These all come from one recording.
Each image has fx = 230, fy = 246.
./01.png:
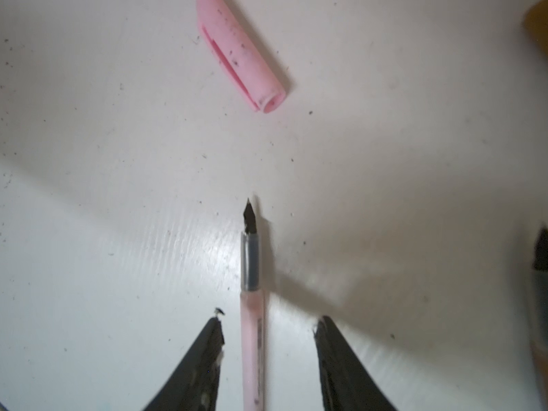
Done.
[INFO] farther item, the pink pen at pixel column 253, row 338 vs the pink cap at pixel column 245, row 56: The pink pen
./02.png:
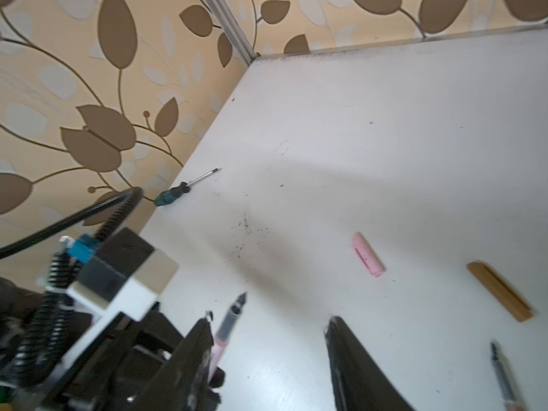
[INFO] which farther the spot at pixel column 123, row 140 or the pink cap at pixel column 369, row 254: The spot at pixel column 123, row 140
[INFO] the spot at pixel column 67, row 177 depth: 21.3 in
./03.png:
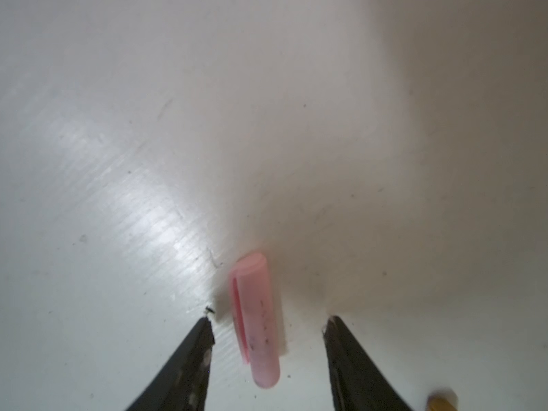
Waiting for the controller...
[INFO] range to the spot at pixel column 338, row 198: 3.5 in
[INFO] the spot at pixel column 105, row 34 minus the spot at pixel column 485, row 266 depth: -1.5 in
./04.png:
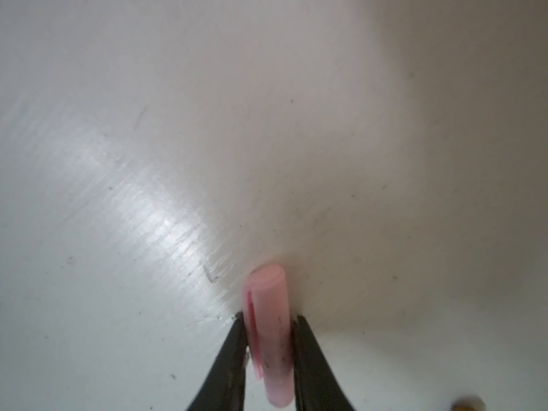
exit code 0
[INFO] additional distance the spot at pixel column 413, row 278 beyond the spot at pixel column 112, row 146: 0.9 in
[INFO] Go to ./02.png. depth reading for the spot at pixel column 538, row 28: 13.4 in
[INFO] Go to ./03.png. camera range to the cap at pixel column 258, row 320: 3.8 in
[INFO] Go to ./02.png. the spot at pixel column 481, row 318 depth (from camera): 9.4 in
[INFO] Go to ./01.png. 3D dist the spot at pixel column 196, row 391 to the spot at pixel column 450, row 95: 5.0 in
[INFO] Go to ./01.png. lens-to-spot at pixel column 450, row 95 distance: 3.5 in
